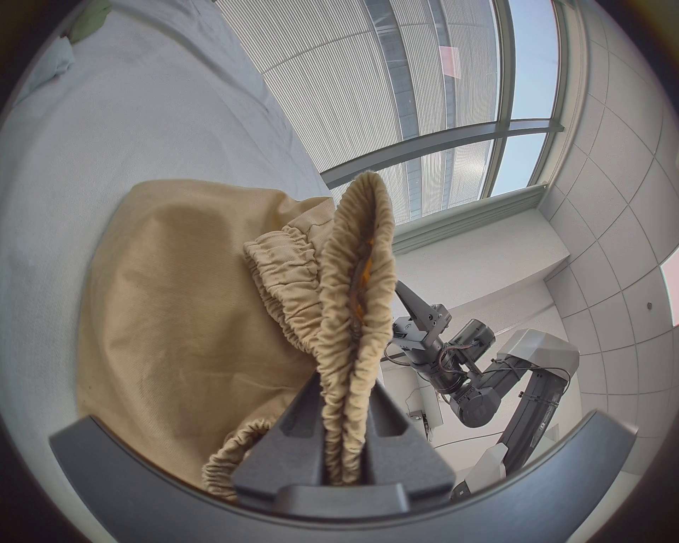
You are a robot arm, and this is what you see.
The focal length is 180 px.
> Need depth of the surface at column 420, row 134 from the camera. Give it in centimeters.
110.2 cm.
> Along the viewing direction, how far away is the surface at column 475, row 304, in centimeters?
168.0 cm, roughly.
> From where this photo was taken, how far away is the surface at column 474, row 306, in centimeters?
Looks like 169.1 cm.
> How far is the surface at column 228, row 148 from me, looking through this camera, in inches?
Somewhere near 10.0 in.
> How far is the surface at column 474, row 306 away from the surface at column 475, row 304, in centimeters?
2.8 cm or so.
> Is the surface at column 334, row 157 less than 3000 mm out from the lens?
Yes
